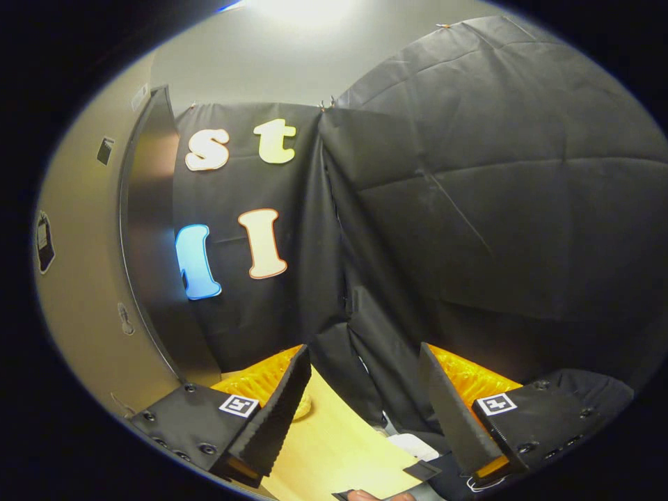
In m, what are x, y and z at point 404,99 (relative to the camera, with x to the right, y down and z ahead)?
(0.190, -0.524, 0.499)

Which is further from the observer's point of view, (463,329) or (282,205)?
(282,205)

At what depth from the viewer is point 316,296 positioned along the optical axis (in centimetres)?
100.5

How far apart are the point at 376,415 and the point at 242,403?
4.141 feet

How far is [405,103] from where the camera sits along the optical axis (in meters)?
0.502

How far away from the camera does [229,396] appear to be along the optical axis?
69 mm

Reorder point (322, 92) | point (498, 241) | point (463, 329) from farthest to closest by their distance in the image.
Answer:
point (322, 92)
point (463, 329)
point (498, 241)

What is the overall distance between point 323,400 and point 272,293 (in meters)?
0.544

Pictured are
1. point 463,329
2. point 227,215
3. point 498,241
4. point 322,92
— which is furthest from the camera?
point 322,92

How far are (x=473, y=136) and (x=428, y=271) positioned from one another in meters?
0.427

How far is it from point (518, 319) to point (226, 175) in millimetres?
1097

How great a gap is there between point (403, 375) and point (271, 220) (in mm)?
948

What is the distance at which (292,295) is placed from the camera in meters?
0.990

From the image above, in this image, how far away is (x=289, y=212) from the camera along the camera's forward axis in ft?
3.196

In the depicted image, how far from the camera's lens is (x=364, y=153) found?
72.5 centimetres

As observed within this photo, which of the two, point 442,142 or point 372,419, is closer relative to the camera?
point 442,142

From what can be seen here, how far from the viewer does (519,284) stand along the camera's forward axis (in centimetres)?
33.4

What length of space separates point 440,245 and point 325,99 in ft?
4.030

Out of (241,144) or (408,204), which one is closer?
(408,204)

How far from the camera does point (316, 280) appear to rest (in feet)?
3.304

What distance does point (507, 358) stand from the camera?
15.16 inches

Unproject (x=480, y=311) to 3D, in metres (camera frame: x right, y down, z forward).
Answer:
(0.357, 0.172, 0.442)

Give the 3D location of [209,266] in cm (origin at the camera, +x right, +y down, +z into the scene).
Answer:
(-46.9, 6.4, 73.4)
